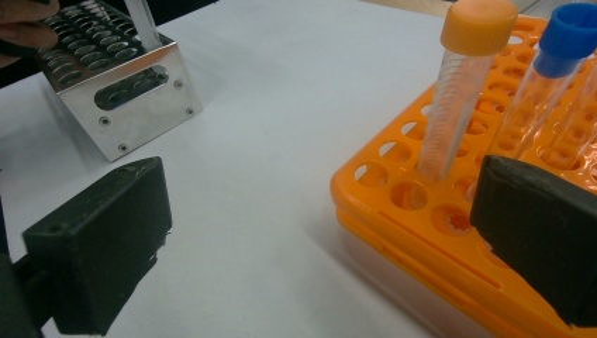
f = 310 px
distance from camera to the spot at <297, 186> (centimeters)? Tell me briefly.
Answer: The distance from the camera to the spot at <297, 186> is 23.1 cm.
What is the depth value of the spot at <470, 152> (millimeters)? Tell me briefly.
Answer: The camera is separated from the spot at <470, 152> by 166 mm.
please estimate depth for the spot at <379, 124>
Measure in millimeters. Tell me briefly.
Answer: The spot at <379, 124> sits 266 mm from the camera.
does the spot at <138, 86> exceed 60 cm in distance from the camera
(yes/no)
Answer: no
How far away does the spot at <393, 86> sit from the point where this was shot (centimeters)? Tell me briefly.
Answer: The depth of the spot at <393, 86> is 30.0 cm.
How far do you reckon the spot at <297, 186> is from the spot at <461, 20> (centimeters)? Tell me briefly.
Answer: distance from the spot at <297, 186> to the spot at <461, 20> is roughly 15.6 cm
